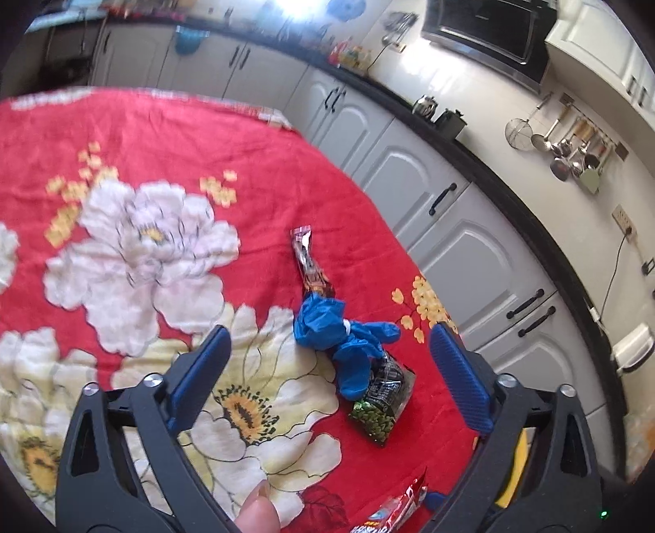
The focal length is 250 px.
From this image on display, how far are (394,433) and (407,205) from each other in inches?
29.54

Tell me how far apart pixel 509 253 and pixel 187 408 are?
72.8 cm

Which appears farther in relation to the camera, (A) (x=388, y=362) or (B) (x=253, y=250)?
(B) (x=253, y=250)

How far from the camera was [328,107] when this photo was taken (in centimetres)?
109.8

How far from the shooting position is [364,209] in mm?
365

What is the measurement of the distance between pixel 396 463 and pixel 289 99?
1.705m

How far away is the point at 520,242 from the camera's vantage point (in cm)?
52.1

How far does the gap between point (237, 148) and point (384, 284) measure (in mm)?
273

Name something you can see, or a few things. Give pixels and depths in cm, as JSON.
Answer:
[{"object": "blue glove", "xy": [339, 335], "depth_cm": 17.2}]

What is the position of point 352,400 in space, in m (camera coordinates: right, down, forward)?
(0.019, 0.106, 0.170)

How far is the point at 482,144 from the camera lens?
1029 mm

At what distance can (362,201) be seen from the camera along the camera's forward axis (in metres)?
0.376

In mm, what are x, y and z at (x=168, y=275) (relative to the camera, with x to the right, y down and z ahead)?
(-115, 11, 157)

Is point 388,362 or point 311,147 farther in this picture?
point 311,147

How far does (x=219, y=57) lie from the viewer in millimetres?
922

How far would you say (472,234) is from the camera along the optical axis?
63.7cm

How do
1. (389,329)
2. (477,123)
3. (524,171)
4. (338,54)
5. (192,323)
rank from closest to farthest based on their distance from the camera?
1. (192,323)
2. (389,329)
3. (524,171)
4. (477,123)
5. (338,54)

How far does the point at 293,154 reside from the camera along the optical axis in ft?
1.264
